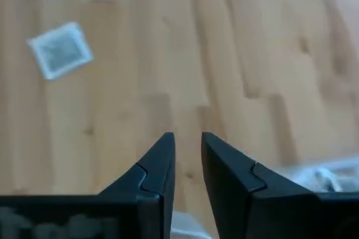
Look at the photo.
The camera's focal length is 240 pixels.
Would a ruler show the packet near (61, 49) as wider than 3.6 cm? yep
